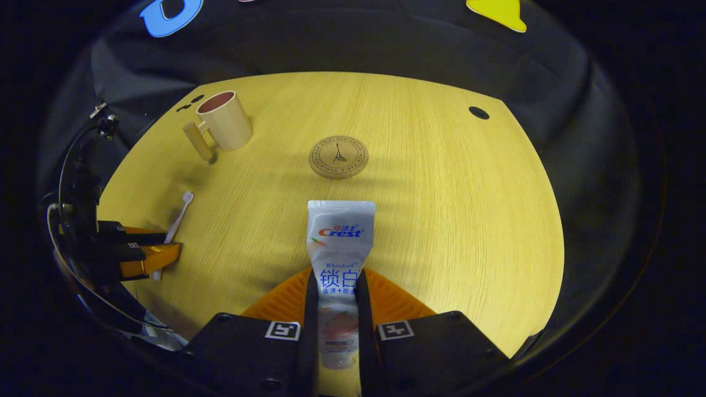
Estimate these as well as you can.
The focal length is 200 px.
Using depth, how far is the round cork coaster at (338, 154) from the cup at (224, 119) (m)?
0.206
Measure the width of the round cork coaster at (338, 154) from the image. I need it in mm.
90
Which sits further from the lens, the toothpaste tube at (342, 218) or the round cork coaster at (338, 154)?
round cork coaster
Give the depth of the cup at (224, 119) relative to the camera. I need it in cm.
28.7
